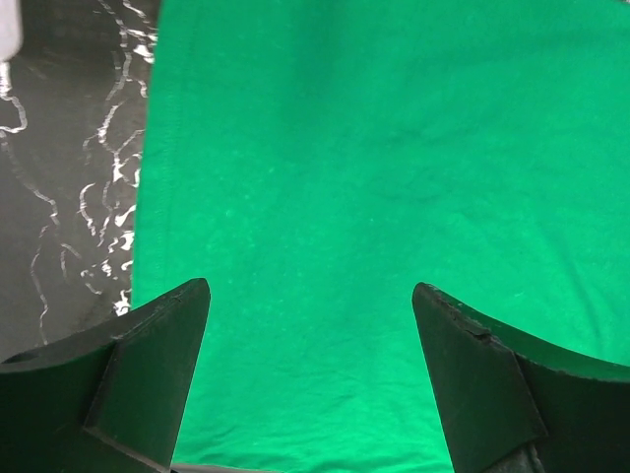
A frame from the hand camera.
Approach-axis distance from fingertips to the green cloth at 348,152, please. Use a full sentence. In the gripper's forward direction, the gap from the tips to the green cloth at 348,152 measures 13.2 cm.
